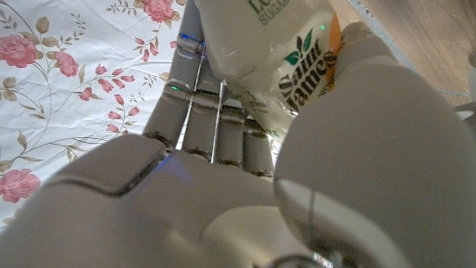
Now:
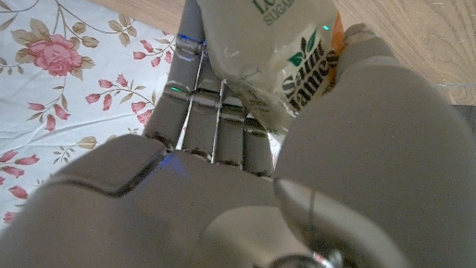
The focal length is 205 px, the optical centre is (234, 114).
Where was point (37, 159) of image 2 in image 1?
[133, 80]
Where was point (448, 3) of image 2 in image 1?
[464, 16]
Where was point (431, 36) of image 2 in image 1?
[452, 42]
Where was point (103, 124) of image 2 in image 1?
hidden
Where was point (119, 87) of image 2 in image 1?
hidden
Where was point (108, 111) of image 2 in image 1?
hidden
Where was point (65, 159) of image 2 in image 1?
[149, 84]
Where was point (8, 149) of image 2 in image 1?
[118, 67]
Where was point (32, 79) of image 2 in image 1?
[140, 21]
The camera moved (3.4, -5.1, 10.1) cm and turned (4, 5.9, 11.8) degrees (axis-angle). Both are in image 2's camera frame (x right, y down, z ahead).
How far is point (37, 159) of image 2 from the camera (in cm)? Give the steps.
Same point in image 1: (133, 80)
Lens distortion: small
Without the rotation = (133, 80) rotated by (-4, -5.9, -11.8) degrees = (102, 118)
Disparity in x = 102 - 37 = 65 px
Pixels from centre = 102 - 234 = -132 px
Depth = (focal length * move right - pixels from centre * move ahead) / disparity = (205 * 3.4 - (-132) * 10.1) / 65 = (697 - (-1333.2)) / 65 = 2030.2 / 65 = 31.2 cm
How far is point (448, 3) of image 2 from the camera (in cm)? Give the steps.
Same point in image 1: (464, 16)
Lens distortion: small, but non-square pixels can throw off triangulation
Estimated depth ≈ 18.5 cm
